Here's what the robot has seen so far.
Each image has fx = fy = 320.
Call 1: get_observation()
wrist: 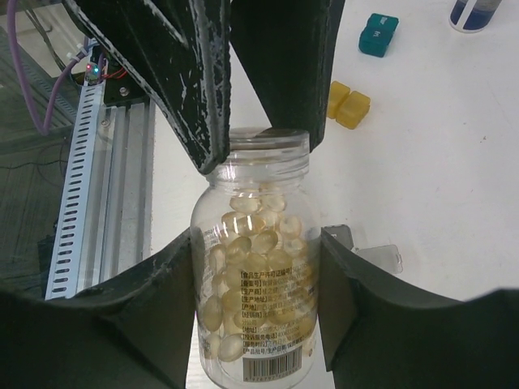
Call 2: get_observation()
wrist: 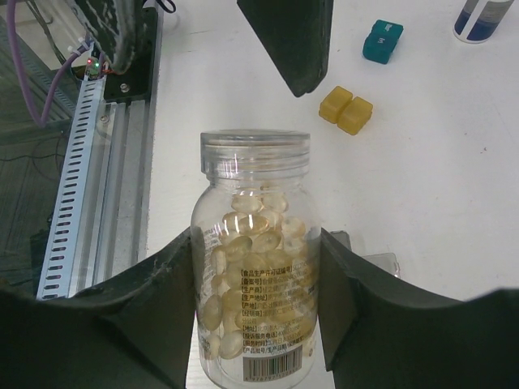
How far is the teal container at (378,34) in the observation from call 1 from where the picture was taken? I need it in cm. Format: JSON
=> {"result_cm": 43.0}
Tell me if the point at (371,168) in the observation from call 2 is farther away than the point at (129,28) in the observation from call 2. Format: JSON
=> {"result": true}
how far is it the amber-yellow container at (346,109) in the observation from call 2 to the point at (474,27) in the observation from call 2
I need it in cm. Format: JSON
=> {"result_cm": 22.1}
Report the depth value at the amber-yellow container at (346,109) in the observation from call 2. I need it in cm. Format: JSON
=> {"result_cm": 39.1}
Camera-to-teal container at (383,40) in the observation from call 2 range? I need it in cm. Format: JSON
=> {"result_cm": 43.0}
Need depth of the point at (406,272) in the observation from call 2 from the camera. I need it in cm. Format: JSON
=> {"result_cm": 32.4}
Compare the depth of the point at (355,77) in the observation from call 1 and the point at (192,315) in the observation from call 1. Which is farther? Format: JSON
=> {"result": "point at (355,77) in the observation from call 1"}
